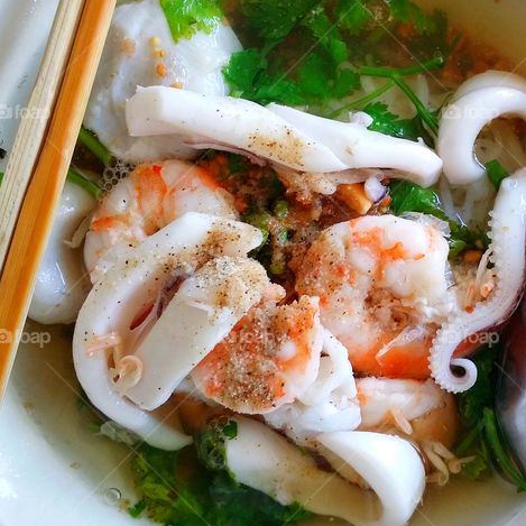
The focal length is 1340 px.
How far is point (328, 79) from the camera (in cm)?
33.1
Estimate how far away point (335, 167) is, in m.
0.309
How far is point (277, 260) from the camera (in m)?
0.313
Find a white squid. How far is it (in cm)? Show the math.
Location: (277, 134)
Edge pixels: (127, 104), (441, 165)
Apparent span = √((441 − 127)² + (165 − 104)²) = 320 px
Physical span ≈ 7.3 cm
Depth = focal length × physical span / apparent span = 1340 × 7.3 / 320 = 30.6 cm
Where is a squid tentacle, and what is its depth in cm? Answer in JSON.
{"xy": [510, 255], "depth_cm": 31.1}
